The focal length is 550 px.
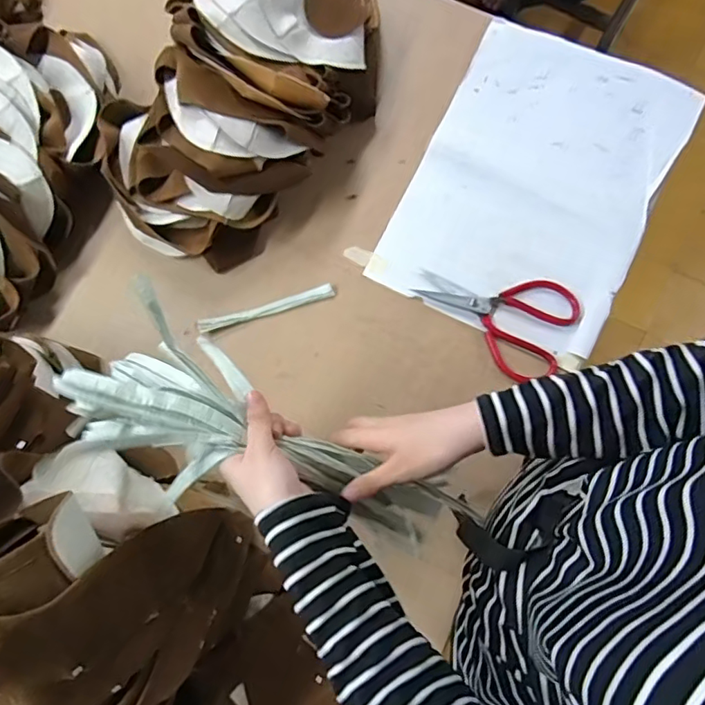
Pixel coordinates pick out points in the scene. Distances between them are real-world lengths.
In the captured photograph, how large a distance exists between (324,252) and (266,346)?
15.3 centimetres

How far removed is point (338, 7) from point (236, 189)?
270 mm

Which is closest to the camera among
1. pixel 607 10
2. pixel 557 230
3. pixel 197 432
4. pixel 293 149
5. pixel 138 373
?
pixel 197 432

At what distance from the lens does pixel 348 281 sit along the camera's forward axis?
74.3cm

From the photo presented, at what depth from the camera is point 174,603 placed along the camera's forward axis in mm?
499

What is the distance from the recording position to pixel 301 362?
715 millimetres

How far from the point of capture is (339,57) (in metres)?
0.712

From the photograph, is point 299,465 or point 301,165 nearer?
point 299,465

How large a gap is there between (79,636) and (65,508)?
0.329ft

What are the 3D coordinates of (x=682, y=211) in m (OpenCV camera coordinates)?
(0.885, -0.375, 1.552)

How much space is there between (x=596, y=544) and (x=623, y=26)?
1650 mm

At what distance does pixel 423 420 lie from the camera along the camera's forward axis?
17.99 inches

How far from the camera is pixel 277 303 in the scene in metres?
0.730

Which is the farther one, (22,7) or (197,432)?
(22,7)

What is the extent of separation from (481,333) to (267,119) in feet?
1.212

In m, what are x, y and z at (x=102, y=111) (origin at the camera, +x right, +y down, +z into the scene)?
(-0.320, -0.306, 0.709)

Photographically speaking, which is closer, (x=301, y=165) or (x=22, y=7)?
(x=301, y=165)

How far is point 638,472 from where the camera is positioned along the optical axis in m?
0.344

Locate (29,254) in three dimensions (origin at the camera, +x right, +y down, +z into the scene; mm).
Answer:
(-407, -122, 686)

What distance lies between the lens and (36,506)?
46.8 cm

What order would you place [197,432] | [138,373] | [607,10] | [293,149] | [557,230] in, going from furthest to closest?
[607,10] → [557,230] → [293,149] → [138,373] → [197,432]

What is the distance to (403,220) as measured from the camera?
76.8cm

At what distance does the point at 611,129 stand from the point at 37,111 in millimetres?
743
